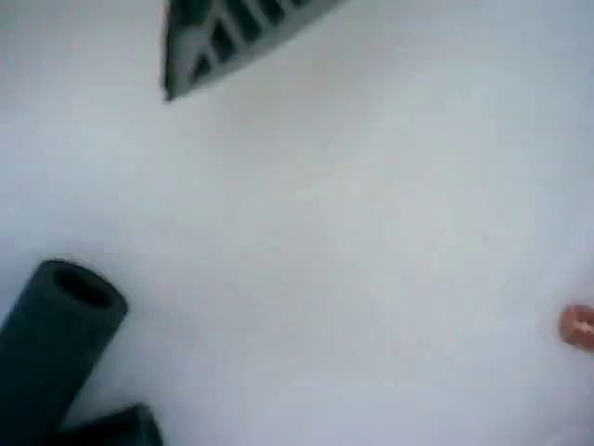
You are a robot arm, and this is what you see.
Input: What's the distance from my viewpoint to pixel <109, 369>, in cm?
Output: 16.8
